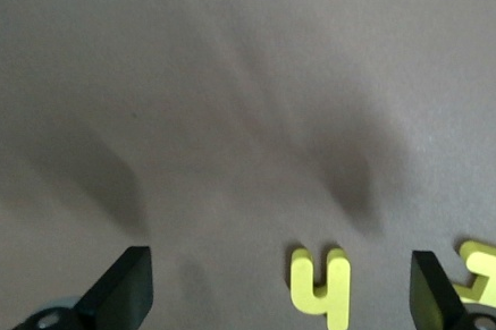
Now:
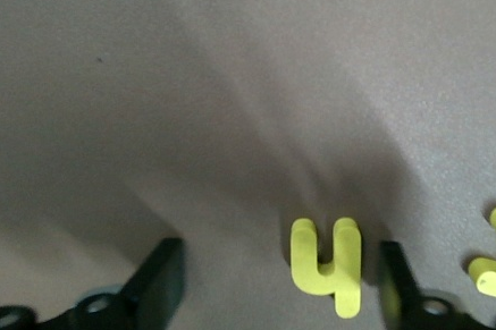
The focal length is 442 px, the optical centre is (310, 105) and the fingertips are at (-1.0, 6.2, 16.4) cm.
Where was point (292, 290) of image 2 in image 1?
[290, 309]
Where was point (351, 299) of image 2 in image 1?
[341, 318]
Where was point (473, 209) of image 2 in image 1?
[445, 243]
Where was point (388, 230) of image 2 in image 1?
[371, 260]
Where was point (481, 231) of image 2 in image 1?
[452, 262]
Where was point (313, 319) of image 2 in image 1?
out of view
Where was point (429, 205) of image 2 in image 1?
[408, 238]
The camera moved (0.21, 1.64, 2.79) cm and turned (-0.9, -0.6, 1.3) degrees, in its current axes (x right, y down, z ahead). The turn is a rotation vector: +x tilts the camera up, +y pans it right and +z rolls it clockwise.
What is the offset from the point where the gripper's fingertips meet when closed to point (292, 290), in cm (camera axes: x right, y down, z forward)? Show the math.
In image 1: (290, 309)
Lens distortion: small
Without the rotation = (290, 309) rotated by (0.9, 0.6, -1.3) degrees = (299, 301)
Parallax in y = 301 - 290 = 11 px
Pixels from centre = 301 - 105 = 196 px
Depth = (focal length × move down - pixels from centre × move ahead) / parallax = (442 × 1.64 - 196 × 2.79) / 11 = (724.88 - 546.84) / 11 = 178.04 / 11 = 16.2 cm
Right of the camera = (x - centre x) × depth / focal length = (292 - 310) × 16.2 / 442 = -0.7 cm
Down from the camera = (y - centre y) × depth / focal length = (290 - 105) × 16.2 / 442 = 6.8 cm
From the fingertips = (right, down, depth) - fingertips = (-0.7, 6.8, 16.2) - (-1.0, 6.2, 16.4) = (0.3, 0.6, -0.2) cm
Is that point where the fingertips would close? yes
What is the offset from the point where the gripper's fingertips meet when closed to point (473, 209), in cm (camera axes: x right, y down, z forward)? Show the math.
In image 1: (445, 243)
Lens distortion: small
Without the rotation = (445, 243) rotated by (0.9, 0.6, -1.3) degrees = (452, 233)
Parallax in y = 233 - 209 = 24 px
Pixels from centre = 233 - 105 = 128 px
Depth = (focal length × move down - pixels from centre × move ahead) / parallax = (442 × 1.64 - 128 × 2.79) / 24 = (724.88 - 357.12) / 24 = 367.76 / 24 = 15.3 cm
Right of the camera = (x - centre x) × depth / focal length = (473 - 310) × 15.3 / 442 = 5.6 cm
Down from the camera = (y - centre y) × depth / focal length = (209 - 105) × 15.3 / 442 = 3.6 cm
From the fingertips = (right, down, depth) - fingertips = (5.6, 3.6, 15.3) - (-1.0, 6.2, 16.4) = (6.6, -2.6, -1.1) cm
Is that point where the fingertips would close? no
